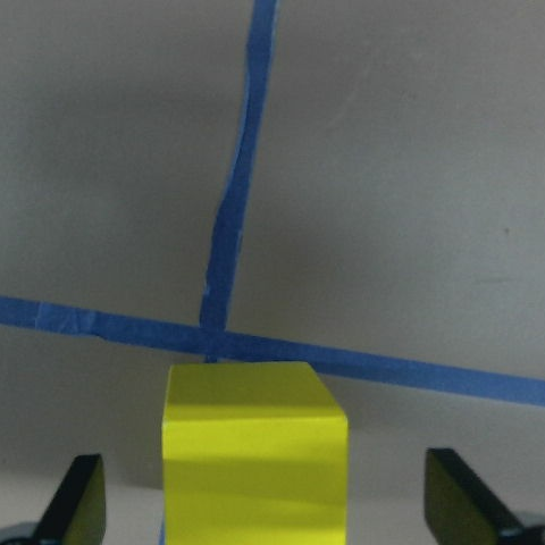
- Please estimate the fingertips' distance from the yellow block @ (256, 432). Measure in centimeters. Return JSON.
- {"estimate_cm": 3}
